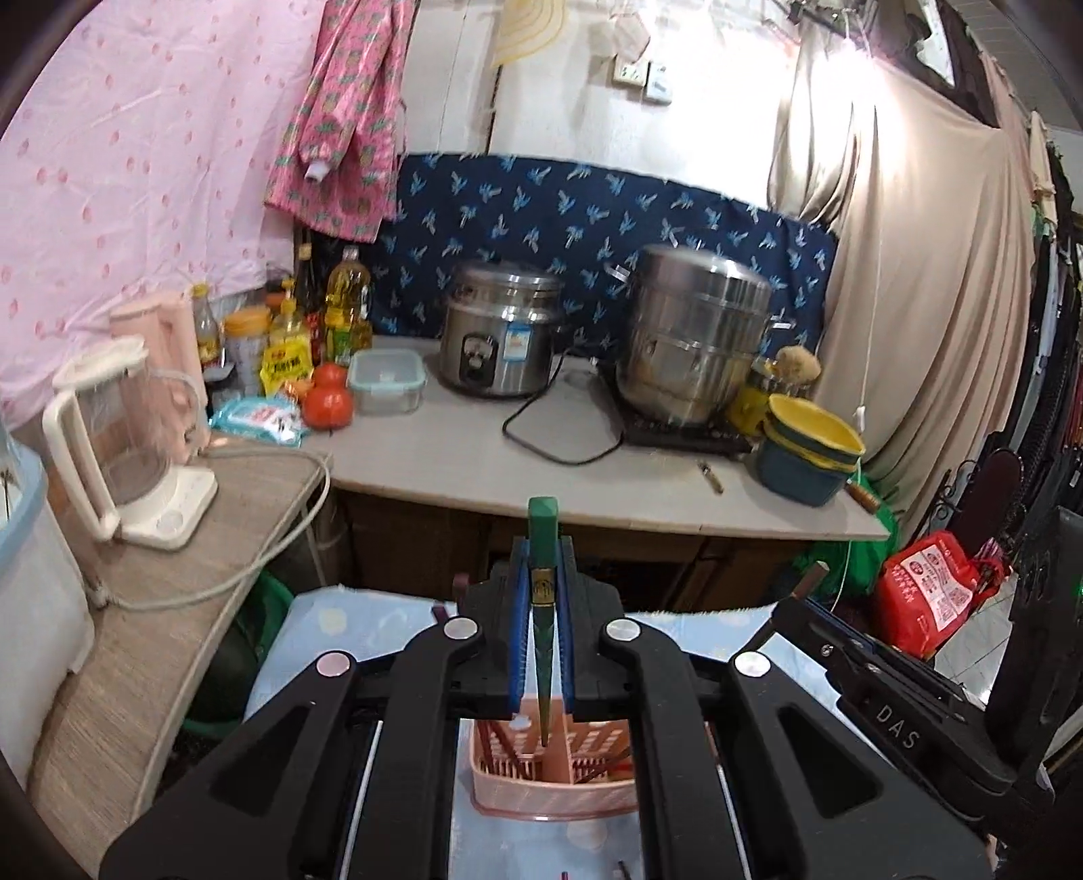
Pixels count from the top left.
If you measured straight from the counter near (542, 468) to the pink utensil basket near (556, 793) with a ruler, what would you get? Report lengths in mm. Approx. 515 mm
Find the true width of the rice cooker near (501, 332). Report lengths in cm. Approx. 22.1 cm
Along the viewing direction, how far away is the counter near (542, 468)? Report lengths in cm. Approx. 67.2 cm
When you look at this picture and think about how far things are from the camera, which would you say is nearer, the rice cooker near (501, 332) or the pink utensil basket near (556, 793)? The pink utensil basket
